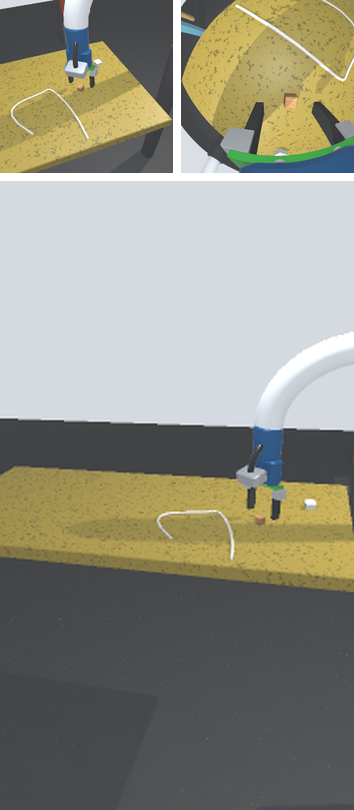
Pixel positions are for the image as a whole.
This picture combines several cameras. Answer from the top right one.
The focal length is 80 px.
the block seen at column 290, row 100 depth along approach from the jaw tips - 0.7 centimetres
